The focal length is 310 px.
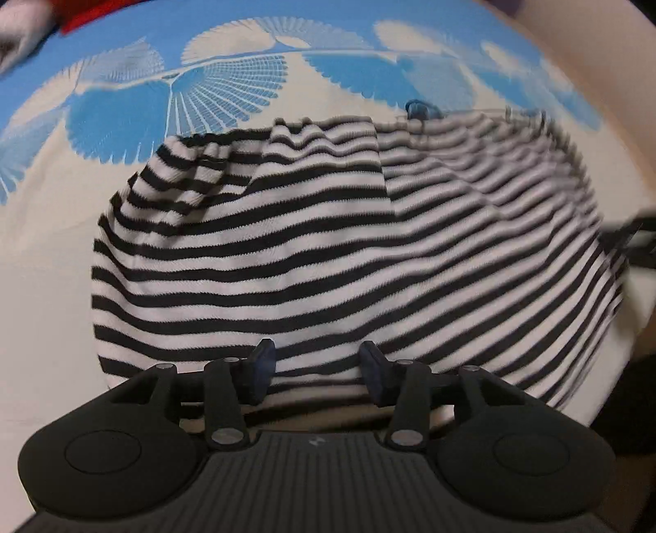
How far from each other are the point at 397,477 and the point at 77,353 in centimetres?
17.5

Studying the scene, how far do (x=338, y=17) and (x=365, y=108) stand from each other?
0.290 metres

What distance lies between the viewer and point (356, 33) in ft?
1.129

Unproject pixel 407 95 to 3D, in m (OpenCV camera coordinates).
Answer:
(0.096, -0.198, 0.283)

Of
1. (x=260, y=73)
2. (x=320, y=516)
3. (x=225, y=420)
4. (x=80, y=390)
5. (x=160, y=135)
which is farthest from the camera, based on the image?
(x=260, y=73)

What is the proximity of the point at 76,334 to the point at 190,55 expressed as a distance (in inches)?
12.41

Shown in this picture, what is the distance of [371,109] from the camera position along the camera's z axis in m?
0.256

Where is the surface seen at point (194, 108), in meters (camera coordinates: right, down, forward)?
(-0.110, -0.144, 0.219)

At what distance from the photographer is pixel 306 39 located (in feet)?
1.008

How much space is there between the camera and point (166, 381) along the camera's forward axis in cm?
8.0

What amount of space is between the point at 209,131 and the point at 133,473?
0.769 ft

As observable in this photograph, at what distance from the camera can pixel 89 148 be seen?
7.24 inches

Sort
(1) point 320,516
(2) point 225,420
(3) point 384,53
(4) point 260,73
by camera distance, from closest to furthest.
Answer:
(1) point 320,516 → (2) point 225,420 → (4) point 260,73 → (3) point 384,53

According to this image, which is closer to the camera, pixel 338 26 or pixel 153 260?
pixel 153 260

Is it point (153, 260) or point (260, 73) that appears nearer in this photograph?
point (153, 260)

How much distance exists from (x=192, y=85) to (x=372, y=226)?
227 millimetres

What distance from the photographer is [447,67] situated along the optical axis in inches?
13.85

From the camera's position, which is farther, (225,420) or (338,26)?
(338,26)

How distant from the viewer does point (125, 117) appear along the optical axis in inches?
8.02

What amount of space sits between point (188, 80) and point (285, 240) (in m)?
0.219

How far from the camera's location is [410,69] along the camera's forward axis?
1.038 feet

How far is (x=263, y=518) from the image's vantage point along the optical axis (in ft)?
0.123

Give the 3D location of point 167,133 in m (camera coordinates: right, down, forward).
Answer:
(-0.124, -0.114, 0.202)
